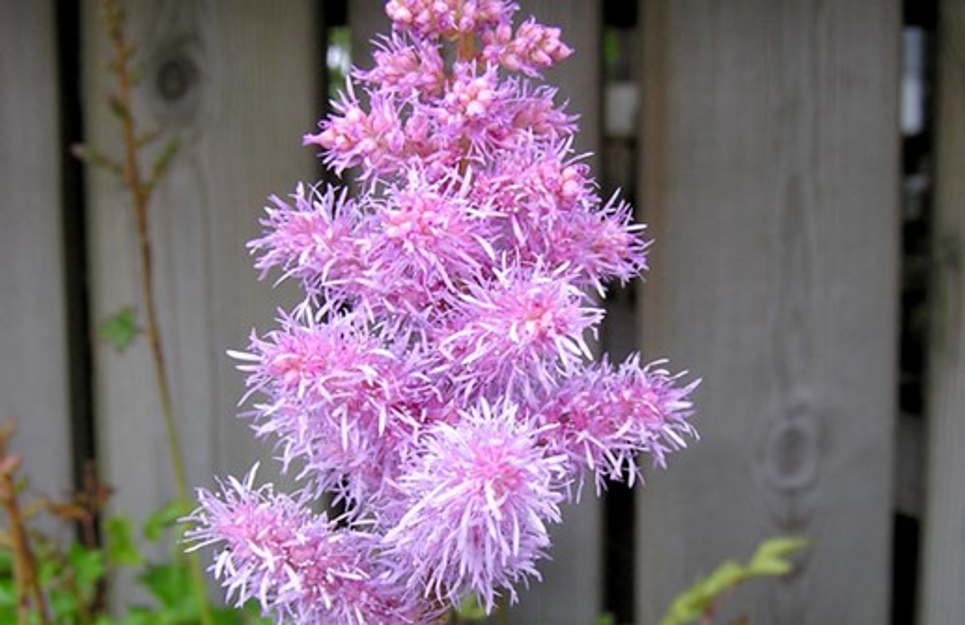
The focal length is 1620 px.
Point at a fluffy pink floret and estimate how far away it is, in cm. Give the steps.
Pixel: (476, 506)
Endpoints: (439, 599), (514, 407)
Size in pixels = sqrt((514 - 439)^2 + (599 - 407)^2) = 206 px
True size: about 3.7 cm
Depth = focal length * true size / size in pixels = 1620 * 3.7 / 206 = 29.1 cm
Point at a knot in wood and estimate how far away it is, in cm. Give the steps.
Pixel: (176, 83)
Endpoints: (174, 127), (180, 38)
Size in pixels = sqrt((180 - 174)^2 + (127 - 38)^2) = 89 px
True size: about 3.0 cm
Depth = focal length * true size / size in pixels = 1620 * 3.0 / 89 = 54.6 cm
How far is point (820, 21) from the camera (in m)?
0.54
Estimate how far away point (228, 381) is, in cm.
55.5
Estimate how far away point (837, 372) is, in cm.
55.3
